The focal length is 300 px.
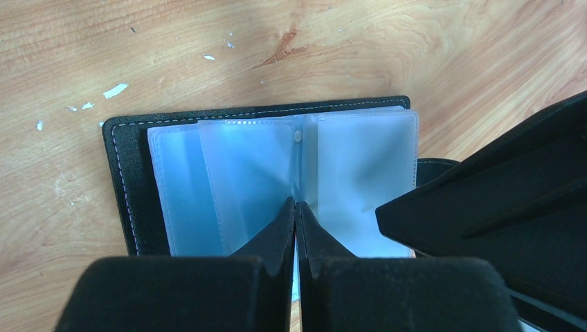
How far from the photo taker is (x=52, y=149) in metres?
0.104

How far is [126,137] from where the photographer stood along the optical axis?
0.113 meters

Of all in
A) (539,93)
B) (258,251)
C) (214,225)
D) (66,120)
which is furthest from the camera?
(539,93)

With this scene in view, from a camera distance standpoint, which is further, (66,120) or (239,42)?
(239,42)

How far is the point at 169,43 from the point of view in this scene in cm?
11.7

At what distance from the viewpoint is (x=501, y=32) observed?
0.740 feet

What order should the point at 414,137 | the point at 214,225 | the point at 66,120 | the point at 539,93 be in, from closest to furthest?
the point at 66,120
the point at 214,225
the point at 414,137
the point at 539,93

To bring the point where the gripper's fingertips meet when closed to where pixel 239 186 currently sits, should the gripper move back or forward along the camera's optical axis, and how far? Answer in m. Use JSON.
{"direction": "back", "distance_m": 0.018}

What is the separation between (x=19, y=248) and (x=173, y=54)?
0.089 meters

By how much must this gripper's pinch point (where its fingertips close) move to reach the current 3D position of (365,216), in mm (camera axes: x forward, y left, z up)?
(8, -36, -7)

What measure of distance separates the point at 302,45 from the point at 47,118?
108 mm

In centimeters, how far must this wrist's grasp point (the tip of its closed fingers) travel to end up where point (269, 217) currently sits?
1.6

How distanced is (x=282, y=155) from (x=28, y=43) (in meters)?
0.098

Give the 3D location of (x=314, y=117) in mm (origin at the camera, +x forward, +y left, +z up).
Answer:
(142, -7, 25)

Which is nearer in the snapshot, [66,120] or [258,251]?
[258,251]

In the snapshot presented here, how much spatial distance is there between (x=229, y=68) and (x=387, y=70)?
9.4 centimetres

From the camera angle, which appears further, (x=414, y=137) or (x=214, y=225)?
(x=414, y=137)

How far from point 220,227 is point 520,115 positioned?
10.65 inches

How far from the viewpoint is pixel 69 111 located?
0.342ft

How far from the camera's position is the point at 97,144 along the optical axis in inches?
4.33

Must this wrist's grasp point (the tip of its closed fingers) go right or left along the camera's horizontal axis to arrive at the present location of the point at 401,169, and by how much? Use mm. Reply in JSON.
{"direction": "right", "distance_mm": 54}

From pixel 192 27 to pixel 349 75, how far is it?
3.23 inches

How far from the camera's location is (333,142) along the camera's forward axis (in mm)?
144

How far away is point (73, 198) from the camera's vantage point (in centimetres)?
10.9

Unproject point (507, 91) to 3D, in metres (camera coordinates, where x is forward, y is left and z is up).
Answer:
(0.241, -0.171, 0.063)

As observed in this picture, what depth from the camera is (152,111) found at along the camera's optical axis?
0.117 m

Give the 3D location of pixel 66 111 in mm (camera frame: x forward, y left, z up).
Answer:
(104, 82, 20)
